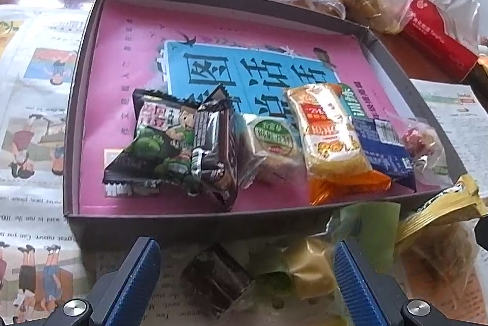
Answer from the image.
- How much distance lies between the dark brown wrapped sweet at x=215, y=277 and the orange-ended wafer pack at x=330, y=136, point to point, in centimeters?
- 10.7 cm
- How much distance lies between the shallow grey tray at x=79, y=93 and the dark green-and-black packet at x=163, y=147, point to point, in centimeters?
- 6.6 cm
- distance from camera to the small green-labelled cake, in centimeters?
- 18.7 cm
